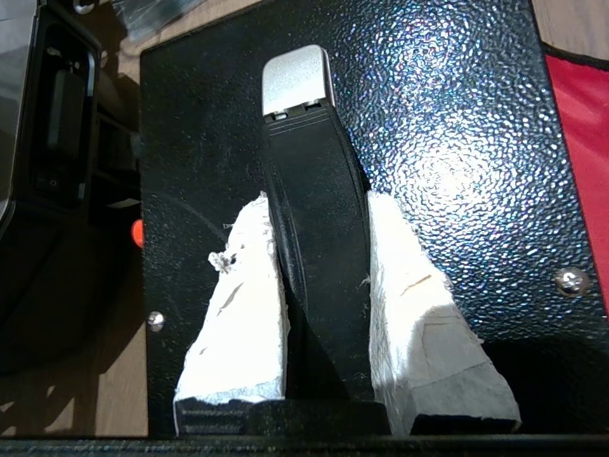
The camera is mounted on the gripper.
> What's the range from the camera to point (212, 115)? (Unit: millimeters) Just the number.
153
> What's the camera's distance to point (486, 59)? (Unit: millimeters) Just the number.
128
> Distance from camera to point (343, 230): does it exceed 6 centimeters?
Yes.
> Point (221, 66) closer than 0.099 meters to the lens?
No.
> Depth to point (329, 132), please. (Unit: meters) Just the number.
0.117
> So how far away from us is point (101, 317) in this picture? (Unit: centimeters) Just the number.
55.8
